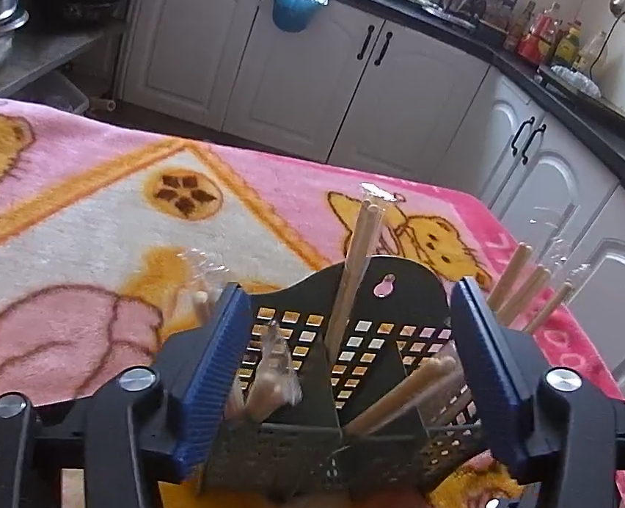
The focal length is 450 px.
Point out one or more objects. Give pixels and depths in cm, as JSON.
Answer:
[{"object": "dark green slotted utensil basket", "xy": [337, 438], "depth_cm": 21.5}, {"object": "pink bear blanket", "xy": [37, 247], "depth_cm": 35.0}]

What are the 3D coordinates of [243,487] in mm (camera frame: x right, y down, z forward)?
(-45, 150, 261)

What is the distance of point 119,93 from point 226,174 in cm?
119.9

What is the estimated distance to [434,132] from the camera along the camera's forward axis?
155.6 centimetres

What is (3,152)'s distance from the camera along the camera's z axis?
1.364 feet

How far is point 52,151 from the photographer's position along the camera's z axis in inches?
17.84

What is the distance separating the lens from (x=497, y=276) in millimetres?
569

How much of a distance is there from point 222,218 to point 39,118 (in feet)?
0.88

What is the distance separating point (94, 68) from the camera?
53.87 inches

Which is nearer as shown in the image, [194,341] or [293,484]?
[194,341]

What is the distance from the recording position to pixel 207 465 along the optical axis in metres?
0.23

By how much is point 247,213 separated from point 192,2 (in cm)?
114.7

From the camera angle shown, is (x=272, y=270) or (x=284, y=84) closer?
(x=272, y=270)

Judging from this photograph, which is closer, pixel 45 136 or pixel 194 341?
pixel 194 341

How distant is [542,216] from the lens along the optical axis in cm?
100.4

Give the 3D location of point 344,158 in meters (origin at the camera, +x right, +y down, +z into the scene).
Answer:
(0.117, -0.351, 1.648)

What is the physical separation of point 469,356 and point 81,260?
0.35 meters

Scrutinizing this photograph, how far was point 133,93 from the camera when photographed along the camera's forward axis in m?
1.50
